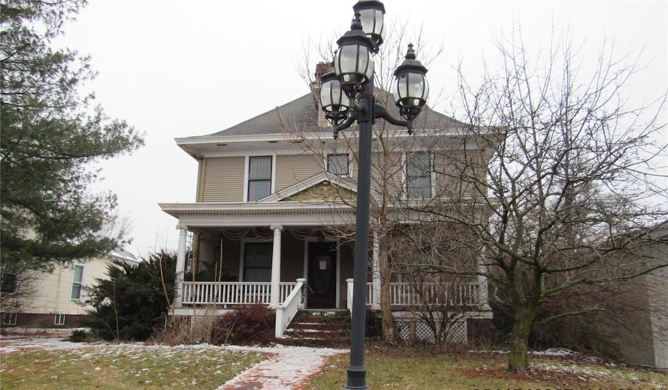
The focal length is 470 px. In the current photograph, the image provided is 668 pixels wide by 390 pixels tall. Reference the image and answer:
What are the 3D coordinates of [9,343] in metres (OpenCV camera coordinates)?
(-7.59, 3.48, 11.07)

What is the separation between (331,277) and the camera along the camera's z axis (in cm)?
1516

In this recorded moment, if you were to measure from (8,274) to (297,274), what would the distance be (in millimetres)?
8276

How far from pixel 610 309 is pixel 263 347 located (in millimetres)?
7938

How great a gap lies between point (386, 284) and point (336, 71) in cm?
749

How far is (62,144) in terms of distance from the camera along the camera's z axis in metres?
9.88

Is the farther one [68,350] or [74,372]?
[68,350]

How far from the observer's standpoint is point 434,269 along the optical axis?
9359 mm

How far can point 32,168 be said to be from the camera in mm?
9555

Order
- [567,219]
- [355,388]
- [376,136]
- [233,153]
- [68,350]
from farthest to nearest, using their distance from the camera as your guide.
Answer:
1. [233,153]
2. [376,136]
3. [68,350]
4. [567,219]
5. [355,388]

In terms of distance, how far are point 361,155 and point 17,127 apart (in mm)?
7977

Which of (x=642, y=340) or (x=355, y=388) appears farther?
(x=642, y=340)

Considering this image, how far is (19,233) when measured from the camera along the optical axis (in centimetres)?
1027

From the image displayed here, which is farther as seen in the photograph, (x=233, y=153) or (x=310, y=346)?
(x=233, y=153)

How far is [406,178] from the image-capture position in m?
9.66

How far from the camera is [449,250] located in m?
8.26

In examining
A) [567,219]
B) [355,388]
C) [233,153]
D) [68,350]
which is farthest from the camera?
[233,153]

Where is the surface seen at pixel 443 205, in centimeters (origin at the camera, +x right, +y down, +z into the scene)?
(217, 21, 936)

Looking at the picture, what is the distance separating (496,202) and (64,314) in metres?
20.0

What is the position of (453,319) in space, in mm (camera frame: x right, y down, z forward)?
(2918, 3037, 11539)

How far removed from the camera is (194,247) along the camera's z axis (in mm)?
15328

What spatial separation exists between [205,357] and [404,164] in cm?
566

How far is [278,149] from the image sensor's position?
15727mm
